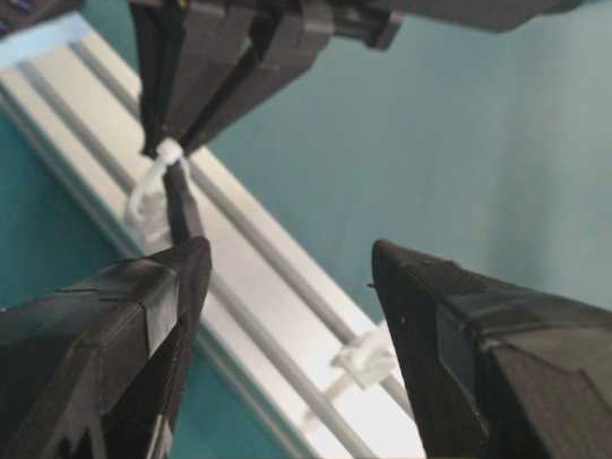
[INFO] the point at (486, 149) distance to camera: 41.1 cm
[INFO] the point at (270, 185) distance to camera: 36.9 cm
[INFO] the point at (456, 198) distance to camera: 38.6 cm
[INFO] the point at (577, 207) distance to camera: 39.8 cm
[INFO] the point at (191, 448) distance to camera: 28.7 cm
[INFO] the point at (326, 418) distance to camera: 27.7 cm
